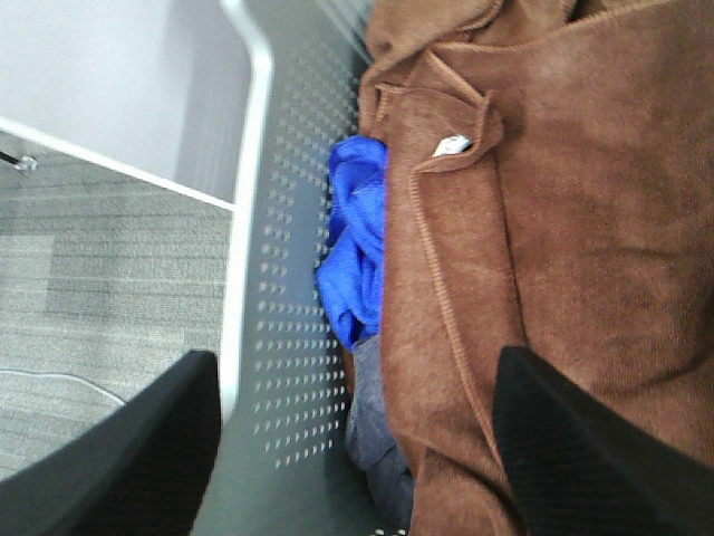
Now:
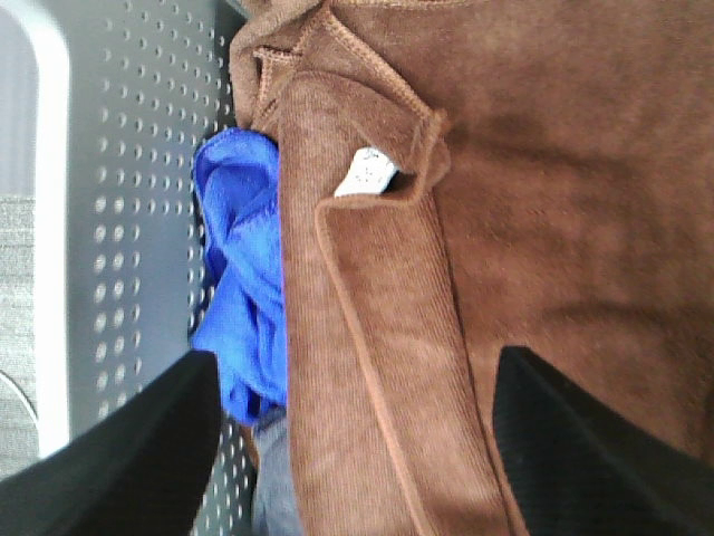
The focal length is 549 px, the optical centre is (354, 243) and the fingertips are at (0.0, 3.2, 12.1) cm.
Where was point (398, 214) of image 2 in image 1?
[468, 180]
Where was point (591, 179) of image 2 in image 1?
[617, 160]
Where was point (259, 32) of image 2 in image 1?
[382, 68]
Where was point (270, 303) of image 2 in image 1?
[373, 248]
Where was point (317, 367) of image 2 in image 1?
[403, 284]
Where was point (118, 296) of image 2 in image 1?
[277, 238]
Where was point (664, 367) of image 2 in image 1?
[667, 287]
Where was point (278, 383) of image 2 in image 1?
[374, 311]
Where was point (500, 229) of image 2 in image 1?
[545, 195]
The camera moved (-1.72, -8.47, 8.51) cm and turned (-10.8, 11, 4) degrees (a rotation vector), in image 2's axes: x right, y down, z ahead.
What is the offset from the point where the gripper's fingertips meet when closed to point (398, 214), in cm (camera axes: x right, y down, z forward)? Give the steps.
Match in image 1: (468, 180)
Lens distortion: small
With the camera's turn undone = (468, 180) rotated by (10.8, -11, -4) degrees = (355, 69)
Disparity in y = 69 - 214 = -145 px
Pixels from centre = 69 - 243 = -174 px
Depth = (focal length * move down - pixels from centre * move ahead) / disparity = (549 * (-8.47) - (-174) * 8.51) / (-145) = (-4650.03 - (-1480.74)) / (-145) = -3169.29 / (-145) = 21.9 cm
Right of the camera = (x - centre x) * depth / focal length = (398 - 354) * 21.9 / 549 = 1.8 cm
Down from the camera = (y - centre y) * depth / focal length = (214 - 243) * 21.9 / 549 = -1.2 cm
From the fingertips = (right, down, depth) - fingertips = (1.8, -1.2, 21.9) - (0.0, 3.2, 12.1) = (1.8, -4.4, 9.8) cm
If I closed now, would that point be between the fingertips? no
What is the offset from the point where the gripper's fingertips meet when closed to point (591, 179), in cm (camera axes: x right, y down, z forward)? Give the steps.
Match in image 1: (617, 160)
Lens distortion: small
With the camera's turn undone = (617, 160) rotated by (10.8, -11, -4) degrees = (496, 45)
Disparity in y = 45 - 179 = -134 px
Pixels from centre = 45 - 243 = -198 px
Depth = (focal length * move down - pixels from centre * move ahead) / disparity = (549 * (-8.47) - (-198) * 8.51) / (-134) = (-4650.03 - (-1684.98)) / (-134) = -2965.05 / (-134) = 22.1 cm
Right of the camera = (x - centre x) * depth / focal length = (591 - 354) * 22.1 / 549 = 9.5 cm
Down from the camera = (y - centre y) * depth / focal length = (179 - 243) * 22.1 / 549 = -2.6 cm
From the fingertips = (right, down, depth) - fingertips = (9.5, -2.6, 22.1) - (0.0, 3.2, 12.1) = (9.5, -5.8, 10.0) cm
If I closed now, would that point be between the fingertips? no
